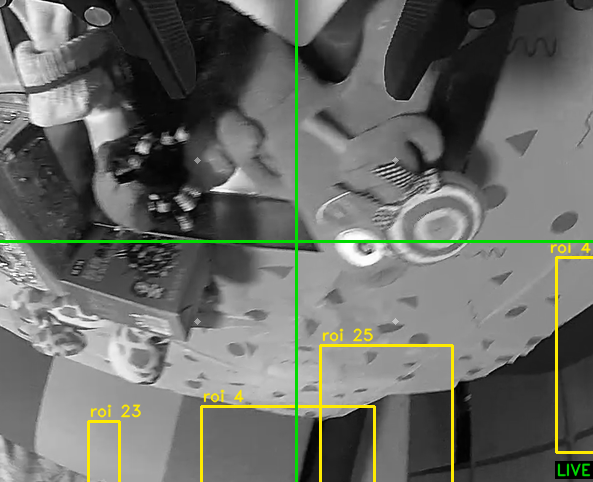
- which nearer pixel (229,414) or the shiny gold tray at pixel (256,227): the shiny gold tray at pixel (256,227)
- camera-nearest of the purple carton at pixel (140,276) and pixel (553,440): the purple carton at pixel (140,276)
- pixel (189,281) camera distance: 31.0 cm
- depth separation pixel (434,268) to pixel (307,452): 66.7 cm
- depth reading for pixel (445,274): 38.8 cm
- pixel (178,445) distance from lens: 88.4 cm
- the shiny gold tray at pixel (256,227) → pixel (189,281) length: 7.6 cm
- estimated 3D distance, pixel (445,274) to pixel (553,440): 73.7 cm
